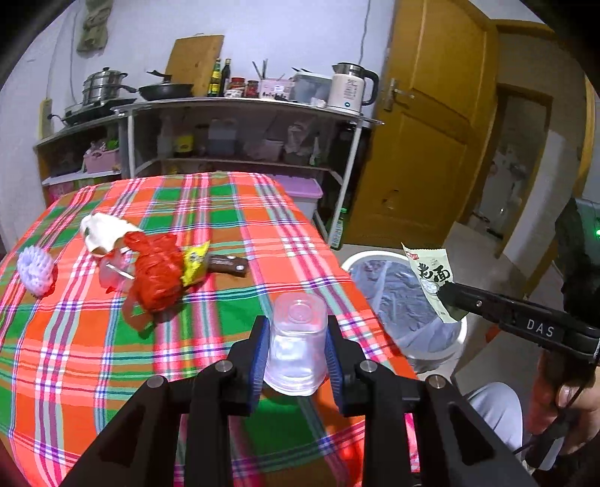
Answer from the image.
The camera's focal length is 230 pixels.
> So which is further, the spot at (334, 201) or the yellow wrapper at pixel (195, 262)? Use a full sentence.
As for the spot at (334, 201) and the yellow wrapper at pixel (195, 262), the farther away is the spot at (334, 201).
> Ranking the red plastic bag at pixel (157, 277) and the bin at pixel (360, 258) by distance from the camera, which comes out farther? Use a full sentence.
Of the red plastic bag at pixel (157, 277) and the bin at pixel (360, 258), the one farther from the camera is the bin.
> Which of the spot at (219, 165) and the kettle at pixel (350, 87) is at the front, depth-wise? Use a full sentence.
Of the spot at (219, 165) and the kettle at pixel (350, 87), the one in front from the camera's view is the kettle at pixel (350, 87).
